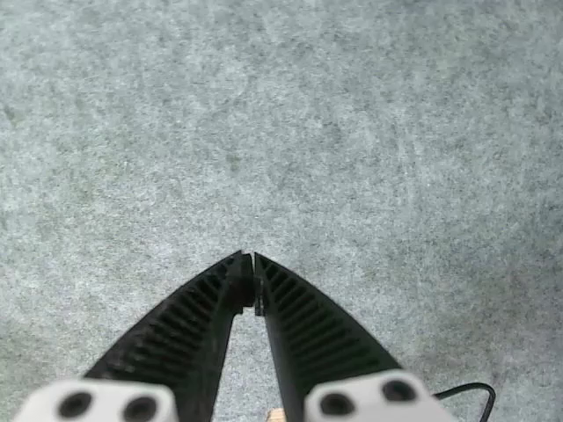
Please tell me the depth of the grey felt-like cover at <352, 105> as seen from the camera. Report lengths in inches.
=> 8 inches
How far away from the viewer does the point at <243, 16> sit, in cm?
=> 19 centimeters
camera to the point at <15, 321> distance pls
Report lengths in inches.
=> 11 inches
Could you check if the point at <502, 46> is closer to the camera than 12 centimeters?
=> nope
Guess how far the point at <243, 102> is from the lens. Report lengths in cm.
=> 21 centimeters
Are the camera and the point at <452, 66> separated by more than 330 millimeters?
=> nope
